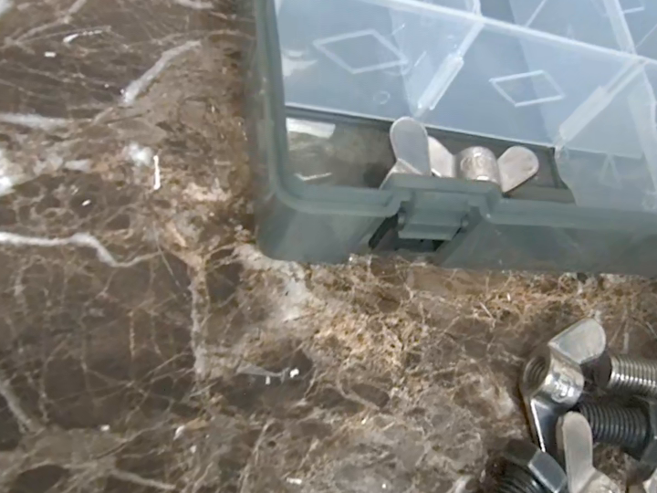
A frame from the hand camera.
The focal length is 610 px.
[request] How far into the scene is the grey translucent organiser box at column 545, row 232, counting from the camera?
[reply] Looks like 21.2 centimeters.
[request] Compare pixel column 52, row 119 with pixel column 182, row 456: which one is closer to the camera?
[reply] I'd say pixel column 182, row 456.
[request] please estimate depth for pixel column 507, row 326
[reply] 23.8 centimeters or so.
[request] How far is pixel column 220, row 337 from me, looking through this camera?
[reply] About 19.9 centimeters from the camera.
